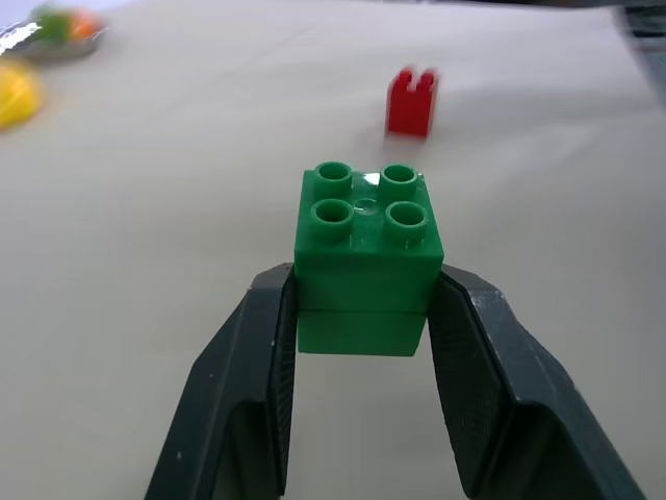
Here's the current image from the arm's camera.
[request] Estimate depth: the green cube at (x=363, y=244).
[reply] 0.087 m
[request] Distance of the surface at (x=492, y=318) from camera < 0.11 m? (yes/no)
[reply] yes
[request] what is distance of the surface at (x=278, y=319) to the camera
[reply] 0.072 m
[request] Could you check which is nearer to the camera, the surface at (x=502, y=375) or the surface at (x=315, y=241)?
[reply] the surface at (x=502, y=375)
